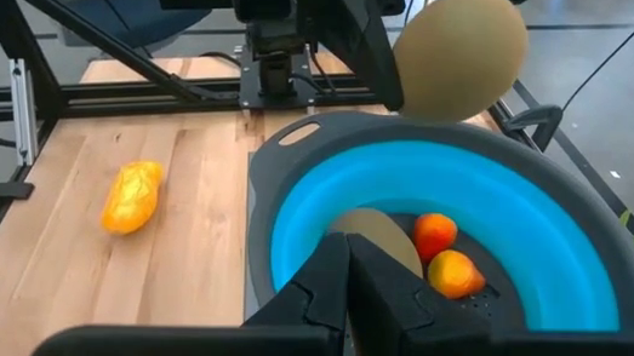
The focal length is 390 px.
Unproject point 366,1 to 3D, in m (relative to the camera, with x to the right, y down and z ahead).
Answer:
(0.023, -0.083, 0.185)

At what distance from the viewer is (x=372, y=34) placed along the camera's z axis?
0.182 metres

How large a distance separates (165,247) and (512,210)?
378 millimetres

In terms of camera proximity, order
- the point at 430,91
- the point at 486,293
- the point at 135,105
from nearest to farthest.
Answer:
the point at 430,91 → the point at 486,293 → the point at 135,105

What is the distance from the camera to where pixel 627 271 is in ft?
0.641

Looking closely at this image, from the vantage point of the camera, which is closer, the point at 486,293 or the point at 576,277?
the point at 576,277

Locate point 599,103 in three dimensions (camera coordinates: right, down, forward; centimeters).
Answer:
(160.6, -42.3, 221.8)

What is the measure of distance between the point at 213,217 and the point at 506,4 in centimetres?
41.8

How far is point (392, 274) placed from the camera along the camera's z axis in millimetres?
78

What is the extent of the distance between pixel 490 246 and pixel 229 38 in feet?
8.394

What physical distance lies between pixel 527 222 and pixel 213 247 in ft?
1.123

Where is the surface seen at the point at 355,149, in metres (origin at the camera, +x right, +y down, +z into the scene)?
(0.026, -0.019, 0.269)

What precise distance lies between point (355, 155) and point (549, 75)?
2.642 metres

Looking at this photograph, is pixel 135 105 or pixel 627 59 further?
pixel 627 59

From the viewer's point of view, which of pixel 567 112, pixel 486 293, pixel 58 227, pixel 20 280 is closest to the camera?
pixel 486 293

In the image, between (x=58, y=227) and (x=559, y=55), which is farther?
(x=559, y=55)

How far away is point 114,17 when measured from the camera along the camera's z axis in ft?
5.045

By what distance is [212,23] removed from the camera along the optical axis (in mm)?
2680

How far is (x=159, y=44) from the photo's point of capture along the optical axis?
160.2 cm

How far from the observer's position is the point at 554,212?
24.1 centimetres

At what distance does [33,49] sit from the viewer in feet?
1.805

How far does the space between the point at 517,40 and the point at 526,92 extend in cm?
243.8

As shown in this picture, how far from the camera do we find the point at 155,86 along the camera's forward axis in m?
0.651
